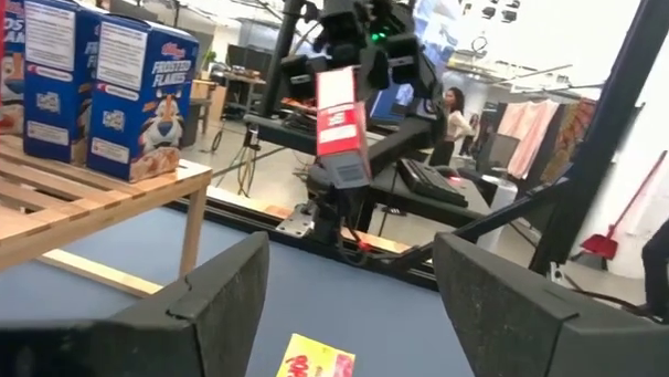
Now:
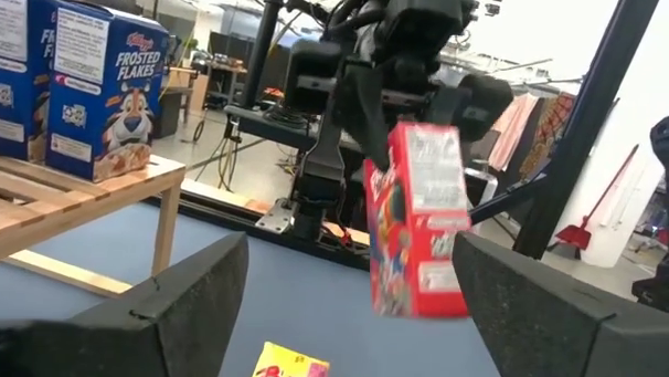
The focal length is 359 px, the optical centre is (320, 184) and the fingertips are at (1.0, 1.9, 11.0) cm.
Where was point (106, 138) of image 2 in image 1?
[142, 141]
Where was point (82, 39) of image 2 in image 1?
[122, 49]
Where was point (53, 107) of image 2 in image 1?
[95, 113]
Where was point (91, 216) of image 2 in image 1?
[129, 213]
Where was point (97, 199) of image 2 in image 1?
[134, 198]
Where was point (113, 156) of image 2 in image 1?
[147, 158]
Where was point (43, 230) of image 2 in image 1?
[88, 225]
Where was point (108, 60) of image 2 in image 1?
[146, 68]
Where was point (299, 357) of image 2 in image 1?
[326, 348]
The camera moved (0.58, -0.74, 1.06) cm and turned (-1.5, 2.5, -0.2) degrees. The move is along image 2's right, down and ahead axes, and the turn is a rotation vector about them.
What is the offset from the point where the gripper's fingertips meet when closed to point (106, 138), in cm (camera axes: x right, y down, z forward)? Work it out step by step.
In image 1: (142, 141)
Lens distortion: small
Corrected for the turn = (142, 141) rotated by (1.5, -2.5, 0.2) degrees = (122, 130)
Parallax in x = 122 - 106 = 16 px
Pixels from centre = 122 - 320 = -198 px
Depth = (focal length * move right - pixels from centre * move ahead) / parallax = (359 * 0.58 - (-198) * 1.06) / 16 = (208.22 - (-209.88)) / 16 = 418.1 / 16 = 26.1 cm
Right of the camera ≈ -15.7 cm
Down from the camera ≈ -3.4 cm
Offset = (right, down, depth) - fingertips = (-15.7, -3.4, 26.1) - (1.0, 1.9, 11.0) = (-16.7, -5.3, 15.1) cm
If I closed now, would that point be between the fingertips? no
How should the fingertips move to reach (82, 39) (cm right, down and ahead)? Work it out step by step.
In image 1: (122, 49)
Lens distortion: small, but the point shifts too little to triangulate reliably
Estimated depth ≈ 24.0 cm
Right of the camera ≈ -16.1 cm
Down from the camera ≈ -9.9 cm
Offset = (right, down, depth) - fingertips = (-16.1, -9.9, 24.0) - (1.0, 1.9, 11.0) = (-17.1, -11.8, 13.0) cm
If I closed now, would that point be between the fingertips? no
